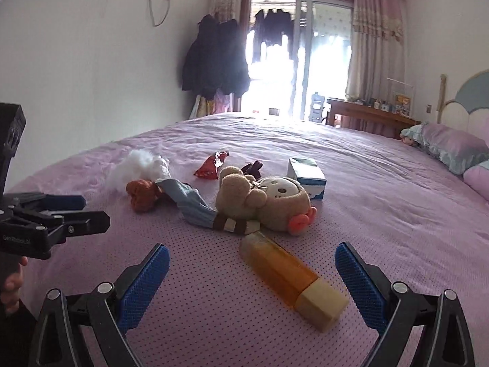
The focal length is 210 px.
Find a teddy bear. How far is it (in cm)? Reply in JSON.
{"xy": [279, 202], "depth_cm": 23.1}
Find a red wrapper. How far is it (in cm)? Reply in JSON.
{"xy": [209, 168], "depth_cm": 36.4}
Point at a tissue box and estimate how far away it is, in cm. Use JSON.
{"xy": [303, 170], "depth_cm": 35.5}
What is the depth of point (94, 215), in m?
0.128
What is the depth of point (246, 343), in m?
0.124
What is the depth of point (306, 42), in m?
2.138
